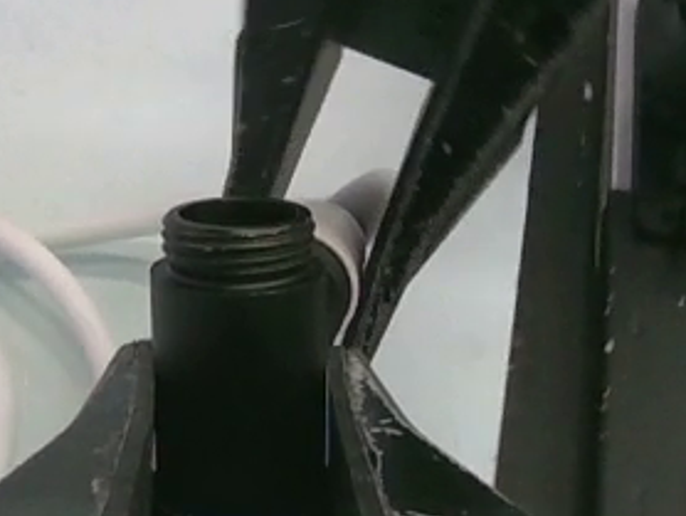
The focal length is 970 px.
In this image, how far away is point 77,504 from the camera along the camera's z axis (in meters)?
0.091

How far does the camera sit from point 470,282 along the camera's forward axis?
0.468 metres

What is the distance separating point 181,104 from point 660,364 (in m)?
0.286

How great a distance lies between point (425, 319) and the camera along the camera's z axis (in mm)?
453

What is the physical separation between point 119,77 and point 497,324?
10.33 inches

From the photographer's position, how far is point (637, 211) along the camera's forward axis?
492 millimetres

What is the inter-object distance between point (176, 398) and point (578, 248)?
38.8cm

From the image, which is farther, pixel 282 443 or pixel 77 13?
pixel 77 13

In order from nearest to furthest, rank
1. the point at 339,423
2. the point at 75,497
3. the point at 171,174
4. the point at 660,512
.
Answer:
the point at 75,497, the point at 339,423, the point at 660,512, the point at 171,174

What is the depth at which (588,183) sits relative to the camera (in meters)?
0.519

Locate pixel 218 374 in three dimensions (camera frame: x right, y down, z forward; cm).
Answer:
(-1.7, 1.5, 12.8)

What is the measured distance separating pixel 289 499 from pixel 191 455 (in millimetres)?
15

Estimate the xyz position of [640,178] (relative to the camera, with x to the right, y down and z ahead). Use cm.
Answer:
(15.2, -4.1, 50.7)

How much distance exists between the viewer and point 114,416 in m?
0.116

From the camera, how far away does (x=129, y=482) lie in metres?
0.098

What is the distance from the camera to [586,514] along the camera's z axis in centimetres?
39.7

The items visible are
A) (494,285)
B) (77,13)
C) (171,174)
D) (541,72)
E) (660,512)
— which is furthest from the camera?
(77,13)

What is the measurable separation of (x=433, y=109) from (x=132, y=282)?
313 millimetres

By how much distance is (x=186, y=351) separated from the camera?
0.423 feet

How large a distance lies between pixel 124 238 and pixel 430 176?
0.328 metres

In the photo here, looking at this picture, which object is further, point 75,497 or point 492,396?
point 492,396

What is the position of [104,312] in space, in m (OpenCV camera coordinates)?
(-0.113, 0.026, 0.448)

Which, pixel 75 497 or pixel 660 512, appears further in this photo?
pixel 660 512
